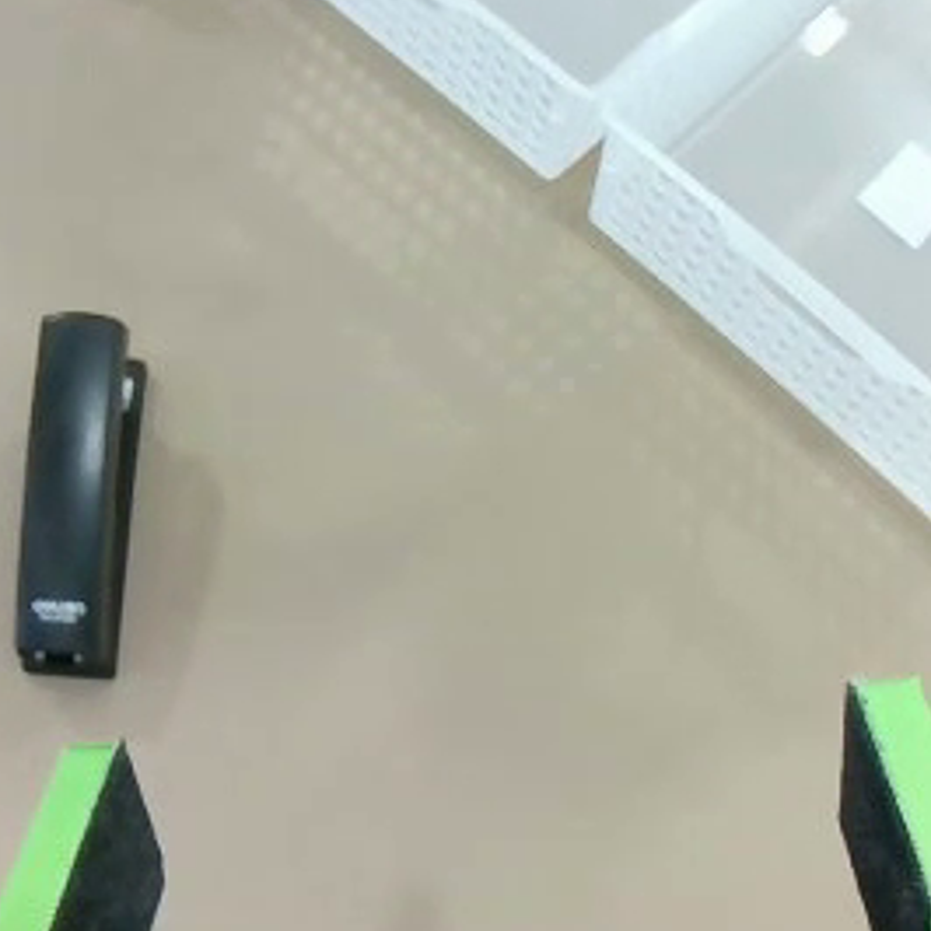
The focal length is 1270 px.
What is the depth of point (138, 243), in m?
0.494
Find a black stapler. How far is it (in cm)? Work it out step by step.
Pixel: (85, 432)
Endpoints: (59, 675), (97, 316)
Apparent size = √((97 − 59)² + (675 − 316)²) = 361 px
Actual size ≈ 11.8 cm
Depth = focal length × actual size ÷ apparent size = 1270 × 11.8 ÷ 361 = 41.5 cm
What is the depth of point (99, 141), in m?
0.513
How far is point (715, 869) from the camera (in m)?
0.412
